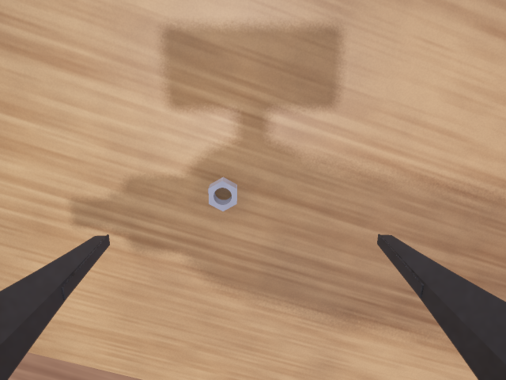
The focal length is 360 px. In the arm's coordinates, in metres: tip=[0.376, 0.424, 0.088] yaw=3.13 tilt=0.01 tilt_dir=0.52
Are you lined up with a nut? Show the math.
Nut: pixel (219, 202)
Where the gripper would land: (245, 201)
Gap right in the picture ≈ -0.012 m
Gap up in the picture ≈ 0.002 m
Picture right, in the arm's axes = (cos(yaw), sin(yaw)) = (cos(3.13), sin(3.13)) = (-1.000, 0.012)
Picture up, in the arm's axes = (-sin(yaw), cos(yaw)) = (-0.012, -1.000)
Move = gap right * picture right + gap up * picture up = -0.012 * (-1.000, 0.012) + 0.002 * (-0.012, -1.000) = (0.012, -0.002) m
Target = tip + move = (0.376, 0.424) + (0.012, -0.002) = (0.388, 0.422) m
Length of the move = sqrt(0.012^2 + (-0.002)^2) = 0.012 m
Lined up (within 0.02 m)? 0.012 < 0.02, so yes
